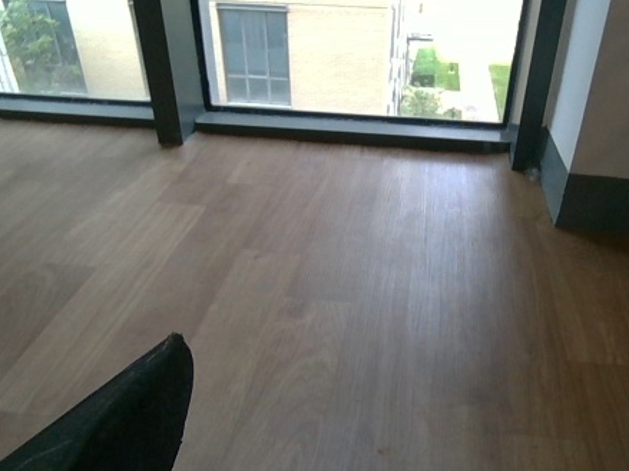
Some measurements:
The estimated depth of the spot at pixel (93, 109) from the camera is 1.63 metres.
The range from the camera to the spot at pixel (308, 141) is 1.47 metres.
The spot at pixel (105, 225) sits 1.11 metres from the camera.
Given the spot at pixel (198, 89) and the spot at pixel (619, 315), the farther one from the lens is the spot at pixel (198, 89).
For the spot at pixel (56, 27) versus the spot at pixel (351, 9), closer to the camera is the spot at pixel (351, 9).
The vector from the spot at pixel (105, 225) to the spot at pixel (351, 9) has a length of 0.79 metres.
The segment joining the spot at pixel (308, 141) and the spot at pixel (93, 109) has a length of 0.62 metres.
